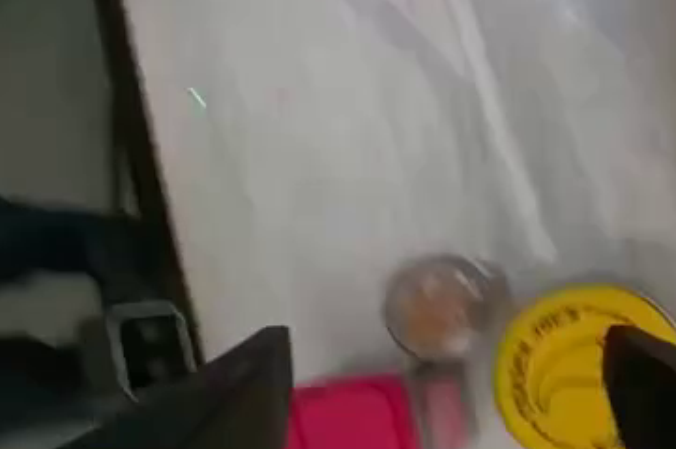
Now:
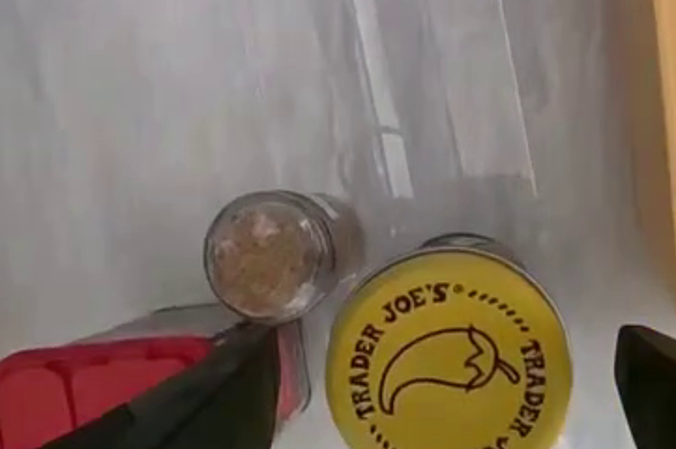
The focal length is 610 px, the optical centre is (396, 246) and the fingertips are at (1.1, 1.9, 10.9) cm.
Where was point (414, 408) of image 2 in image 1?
[564, 406]
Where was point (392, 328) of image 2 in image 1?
[540, 344]
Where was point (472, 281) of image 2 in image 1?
[599, 303]
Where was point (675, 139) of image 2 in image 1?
out of view
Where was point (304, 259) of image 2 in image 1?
[463, 307]
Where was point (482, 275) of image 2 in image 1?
[607, 299]
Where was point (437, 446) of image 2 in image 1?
[585, 435]
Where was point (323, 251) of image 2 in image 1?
[477, 299]
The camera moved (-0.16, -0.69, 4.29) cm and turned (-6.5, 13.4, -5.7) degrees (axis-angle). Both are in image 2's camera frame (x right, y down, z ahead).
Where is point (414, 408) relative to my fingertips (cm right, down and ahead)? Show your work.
Match in image 1: (564, 406)
Lens distortion: small
With the camera's turn undone = (564, 406) rotated by (6.5, -13.4, 5.7) degrees = (403, 338)
Parallax in y = 338 − 408 = -70 px
Pixels from centre = 338 − 246 = 92 px
Depth = (focal length × move down − pixels from centre × move ahead) ÷ parallax = (610 × (-0.69) − 92 × 4.29) ÷ (-70) = (-420.9 − 394.68) ÷ (-70) = -815.58 ÷ (-70) = 11.7 cm
Right of the camera = (x − centre x) × depth ÷ focal length = (414 − 396) × 11.7 ÷ 610 = 0.3 cm
Down from the camera = (y − centre y) × depth ÷ focal length = (408 − 246) × 11.7 ÷ 610 = 3.1 cm
From the fingertips = (right, down, depth) − fingertips = (0.3, 3.1, 11.7) − (1.1, 1.9, 10.9) = (-0.8, 1.2, 0.8) cm
Would the fingertips close on that exact spot? maybe
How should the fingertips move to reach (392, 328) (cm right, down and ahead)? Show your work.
Match in image 1: (540, 344)
Lens distortion: small
With the camera's turn undone = (540, 344) rotated by (6.5, -13.4, 5.7) degrees = (387, 279)
Parallax in y = 279 − 328 = -49 px
Pixels from centre = 279 − 246 = 33 px
Depth = (focal length × move down − pixels from centre × move ahead) ÷ parallax = (610 × (-0.69) − 33 × 4.29) ÷ (-49) = (-420.9 − 141.57) ÷ (-49) = -562.47 ÷ (-49) = 11.5 cm
Right of the camera = (x − centre x) × depth ÷ focal length = (392 − 396) × 11.5 ÷ 610 = -0.1 cm
Down from the camera = (y − centre y) × depth ÷ focal length = (328 − 246) × 11.5 ÷ 610 = 1.5 cm
From the fingertips = (right, down, depth) − fingertips = (-0.1, 1.5, 11.5) − (1.1, 1.9, 10.9) = (-1.2, -0.4, 0.6) cm
Would the fingertips close on that exact spot? maybe
